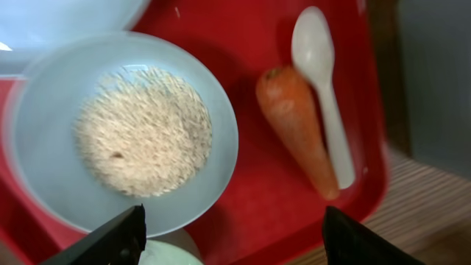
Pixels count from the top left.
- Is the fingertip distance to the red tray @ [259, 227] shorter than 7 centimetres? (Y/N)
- N
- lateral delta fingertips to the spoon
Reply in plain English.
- To line the gripper up with the spoon, it needs to move 5.7 centimetres to the right.
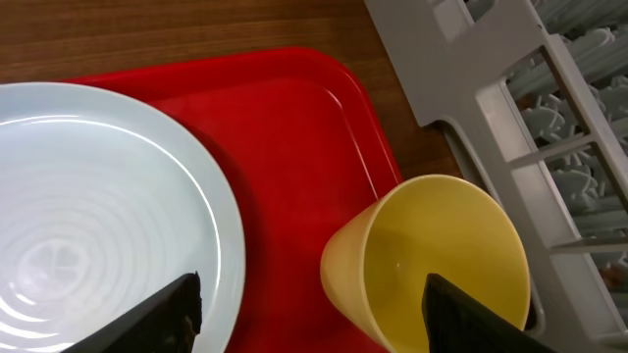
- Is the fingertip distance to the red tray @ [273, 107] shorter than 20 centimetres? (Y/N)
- Y
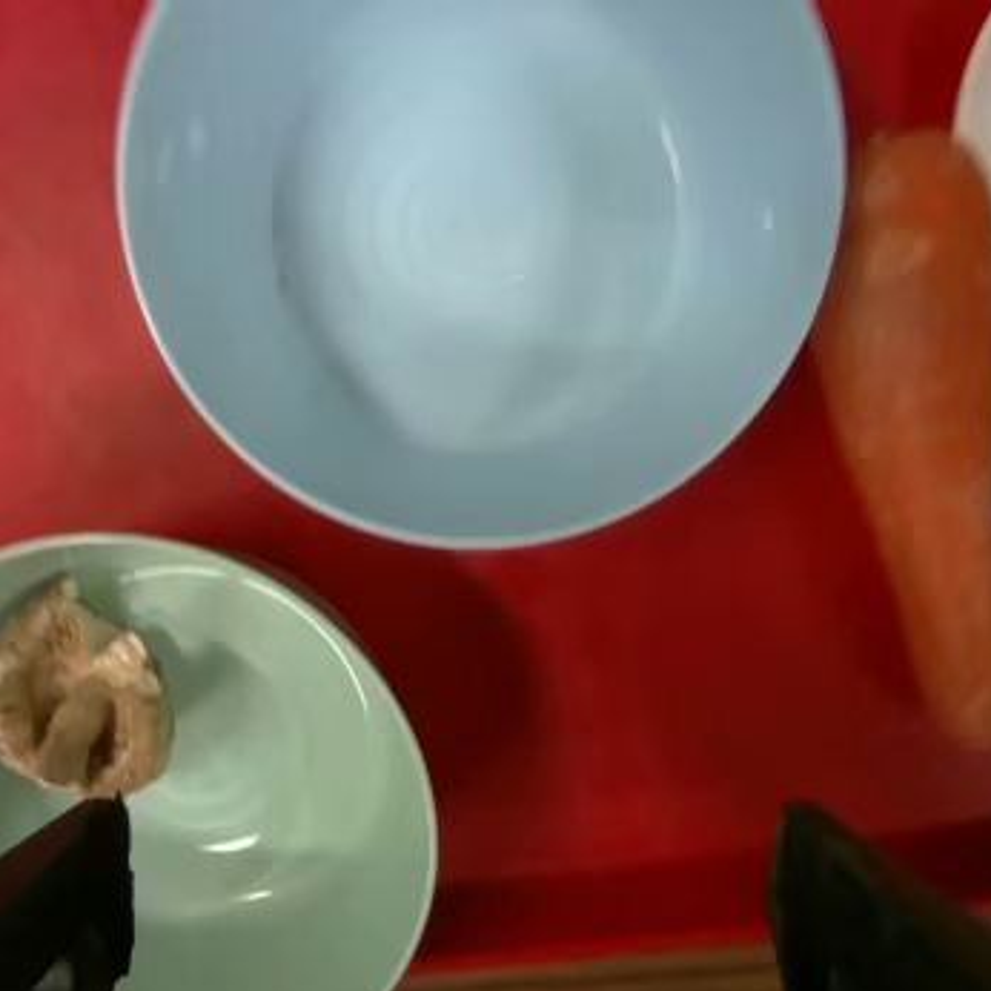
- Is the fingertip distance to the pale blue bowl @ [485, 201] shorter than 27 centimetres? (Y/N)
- Y
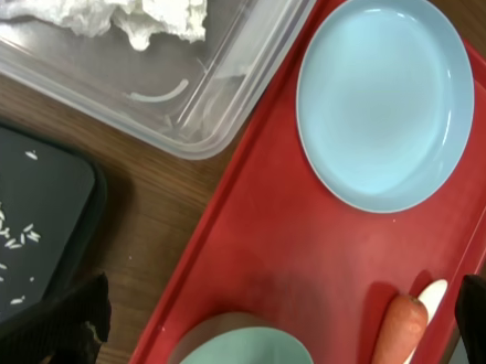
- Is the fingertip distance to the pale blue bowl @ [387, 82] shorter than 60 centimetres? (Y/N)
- Y
